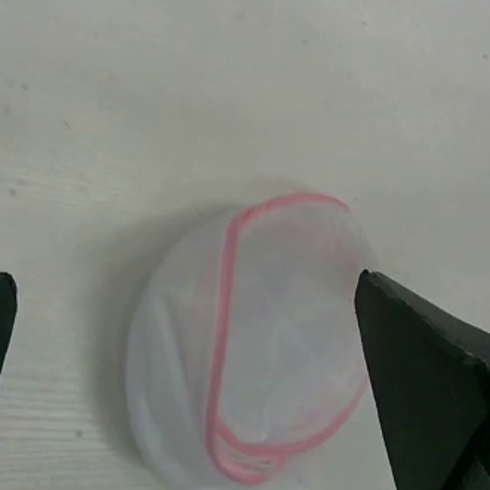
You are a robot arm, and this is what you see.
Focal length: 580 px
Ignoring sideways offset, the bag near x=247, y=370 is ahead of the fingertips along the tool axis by 6.6 cm.
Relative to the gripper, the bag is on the right.
